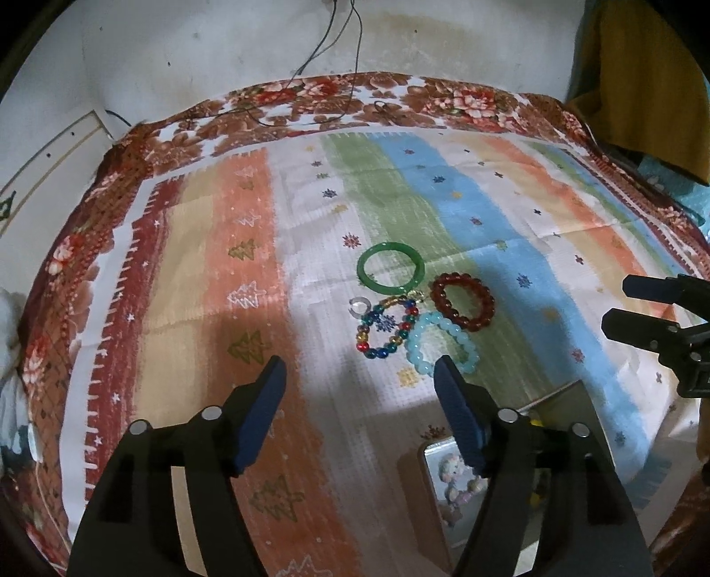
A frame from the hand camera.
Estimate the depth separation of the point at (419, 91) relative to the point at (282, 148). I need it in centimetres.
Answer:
Approx. 21.8 cm.
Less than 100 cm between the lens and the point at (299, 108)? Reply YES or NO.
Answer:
YES.
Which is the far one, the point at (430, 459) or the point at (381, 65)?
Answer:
The point at (381, 65).
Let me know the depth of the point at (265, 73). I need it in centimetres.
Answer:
Approx. 67.8 cm.
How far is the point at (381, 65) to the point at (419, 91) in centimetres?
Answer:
Approx. 20.2 cm.
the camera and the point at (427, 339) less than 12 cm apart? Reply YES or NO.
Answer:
NO.
